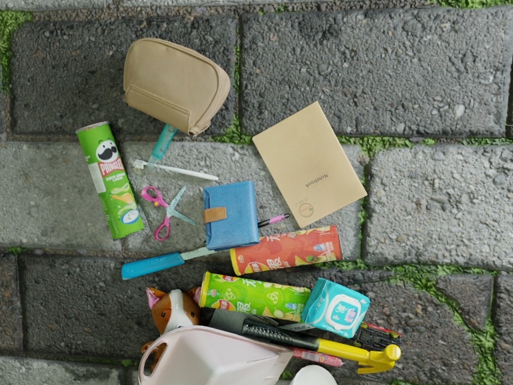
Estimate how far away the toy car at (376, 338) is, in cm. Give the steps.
Edges: (356, 331), (400, 345)
Real size across the view ≈ 9.2 cm
Apparent size = sqrt((400 - 356)^2 + (345 - 331)^2) = 46 px
Focal length ≈ 540 px
Distance = focal length * real size / apparent size = 540 * 9.2 / 46 = 108.0 cm
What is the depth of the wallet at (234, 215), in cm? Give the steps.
Edges: (231, 183), (231, 248)
Real size across the view ≈ 12.9 cm
Apparent size = 248 - 183 = 65 px
Distance = focal length * real size / apparent size = 540 * 12.9 / 65 = 107.2 cm
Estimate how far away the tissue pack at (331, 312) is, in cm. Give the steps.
Edges: (308, 297), (362, 320)
Real size across the view ≈ 11.3 cm
Apparent size = sqrt((362 - 308)^2 + (320 - 297)^2) = 59 px
Distance = focal length * real size / apparent size = 540 * 11.3 / 59 = 103.4 cm
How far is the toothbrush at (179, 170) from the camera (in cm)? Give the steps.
Edges: (132, 163), (218, 180)
Real size across the view ≈ 17.9 cm
Apparent size = sqrt((218 - 132)^2 + (180 - 163)^2) = 88 px
Distance = focal length * real size / apparent size = 540 * 17.9 / 88 = 109.8 cm
